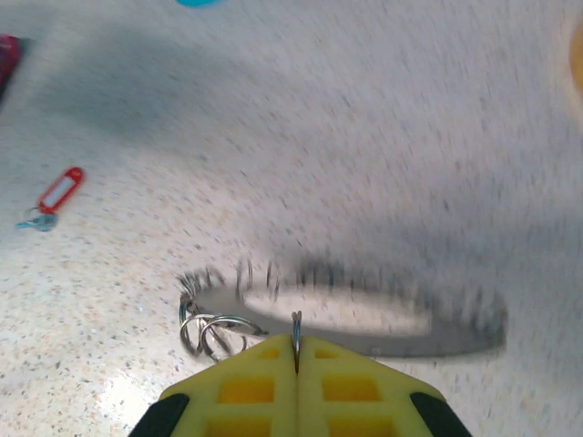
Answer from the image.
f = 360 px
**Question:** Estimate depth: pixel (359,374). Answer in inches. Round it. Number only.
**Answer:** 3

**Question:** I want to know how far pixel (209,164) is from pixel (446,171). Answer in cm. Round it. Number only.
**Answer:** 18

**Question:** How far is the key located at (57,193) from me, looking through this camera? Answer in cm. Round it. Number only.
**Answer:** 31

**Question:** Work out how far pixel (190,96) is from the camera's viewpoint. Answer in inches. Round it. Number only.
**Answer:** 12

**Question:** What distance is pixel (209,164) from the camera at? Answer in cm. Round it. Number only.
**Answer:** 29

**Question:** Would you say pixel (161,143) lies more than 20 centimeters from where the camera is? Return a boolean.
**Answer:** True

